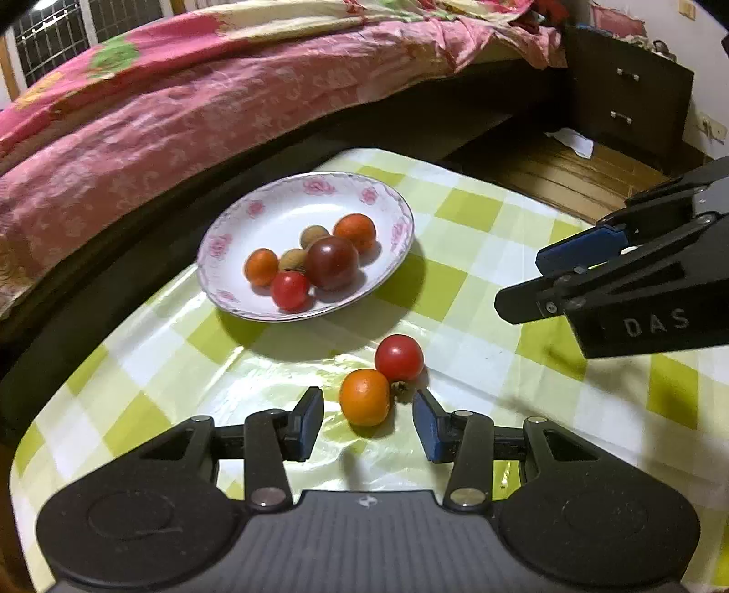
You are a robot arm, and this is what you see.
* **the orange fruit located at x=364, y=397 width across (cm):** 3.0
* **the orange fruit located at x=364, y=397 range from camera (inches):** 7.2
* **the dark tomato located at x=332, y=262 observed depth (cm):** 23.3
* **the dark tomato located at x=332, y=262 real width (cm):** 4.0
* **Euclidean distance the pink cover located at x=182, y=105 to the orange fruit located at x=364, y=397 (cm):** 30.5
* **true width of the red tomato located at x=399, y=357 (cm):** 2.9
